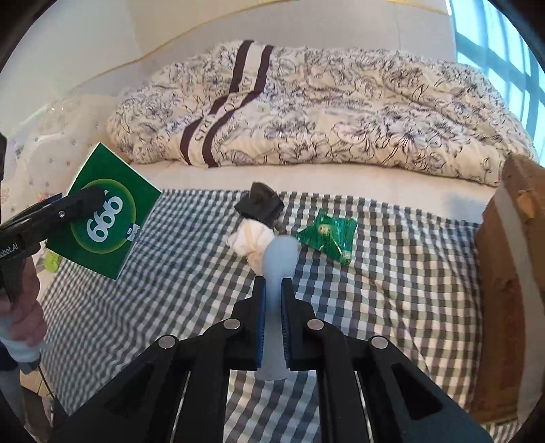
Q: Which of pixel (271, 141) and pixel (268, 110) is the camera farther from? Reply in plain English.
A: Of pixel (271, 141) and pixel (268, 110), the one sitting further away is pixel (268, 110).
Q: How far back from the lens is pixel (439, 181)? Reply in plain English.
A: Pixel (439, 181) appears at a camera distance of 31.2 centimeters.
Q: From where this photo was taken, how far away is pixel (160, 111)? Reply in plain English.
A: Seen from the camera, pixel (160, 111) lies at a depth of 63.8 centimeters.
Q: Does the camera see pixel (376, 288) at a greater distance than pixel (444, 210)? Answer yes or no.
A: No.
Q: Depth estimate for pixel (107, 208), please. Reply in plain English.
A: Pixel (107, 208) lies at roughly 12.8 centimeters from the camera.
